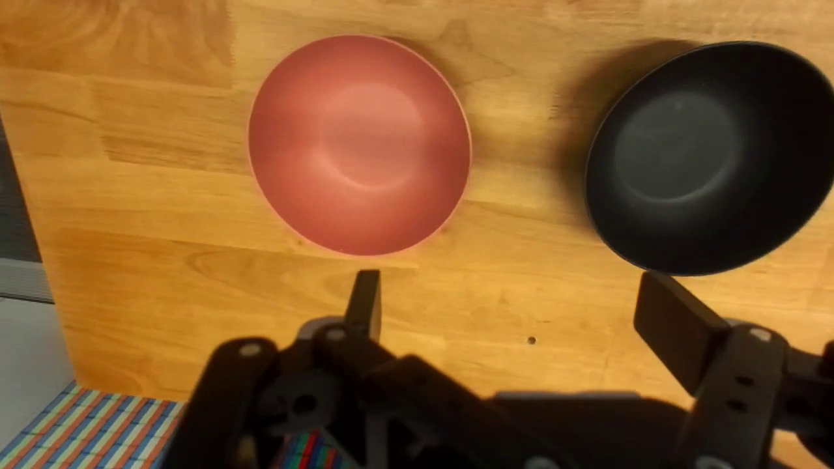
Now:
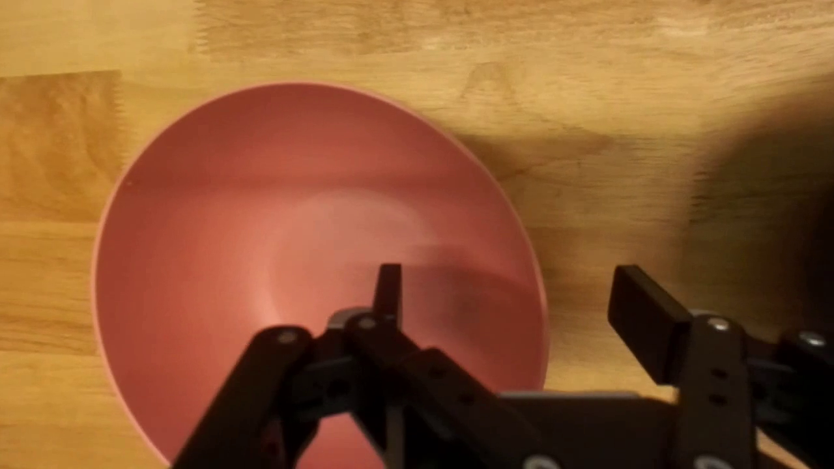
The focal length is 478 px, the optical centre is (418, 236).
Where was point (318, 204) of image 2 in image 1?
[354, 89]
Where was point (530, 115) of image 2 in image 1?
[476, 52]
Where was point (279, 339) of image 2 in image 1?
on the gripper
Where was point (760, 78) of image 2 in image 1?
[590, 47]
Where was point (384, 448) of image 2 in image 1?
on the gripper
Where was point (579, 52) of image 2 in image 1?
[505, 20]
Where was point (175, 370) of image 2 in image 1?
[280, 176]
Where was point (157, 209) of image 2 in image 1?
[276, 88]
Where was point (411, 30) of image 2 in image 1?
out of view
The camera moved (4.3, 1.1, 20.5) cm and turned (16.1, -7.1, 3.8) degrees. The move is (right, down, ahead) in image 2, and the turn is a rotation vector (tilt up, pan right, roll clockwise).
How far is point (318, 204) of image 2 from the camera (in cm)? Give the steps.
Match in image 1: (354, 89)
Lens distortion: small
Corrected for the turn = (354, 89) rotated by (-16.1, 7.1, -3.8) degrees = (411, 231)
Parallax in x = 411 - 318 = 93 px
Pixels from centre = 411 - 418 = -7 px
Depth = (focal length · move right - pixels from centre · move ahead) / parallax = (478 · 4.3 - (-7) · 20.5) / 93 = (2055.4 - (-143.5)) / 93 = 2198.9 / 93 = 23.6 cm
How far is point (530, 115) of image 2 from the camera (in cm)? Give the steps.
Match in image 1: (476, 52)
Lens distortion: small
Corrected for the turn = (476, 52) rotated by (-16.1, 7.1, -3.8) degrees = (524, 187)
Parallax in y = 187 - 115 = 72 px
Pixels from centre = 187 - 236 = -49 px
Depth = (focal length · move down - pixels from centre · move ahead) / parallax = (478 · 1.1 - (-49) · 20.5) / 72 = (525.8 - (-1004.5)) / 72 = 1530.3 / 72 = 21.3 cm
